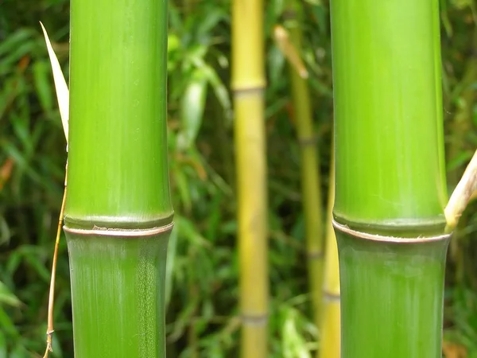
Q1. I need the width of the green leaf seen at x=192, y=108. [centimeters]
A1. My estimate is 2.1 cm.

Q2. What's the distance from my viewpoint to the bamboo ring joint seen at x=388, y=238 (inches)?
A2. About 18.3 in from the camera.

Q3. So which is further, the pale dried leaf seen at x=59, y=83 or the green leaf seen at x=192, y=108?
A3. Probably the green leaf.

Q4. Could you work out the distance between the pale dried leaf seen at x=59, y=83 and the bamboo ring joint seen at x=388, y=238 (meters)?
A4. Just about 0.218 m.

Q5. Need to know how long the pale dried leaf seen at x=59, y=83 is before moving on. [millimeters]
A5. Roughly 75 mm.

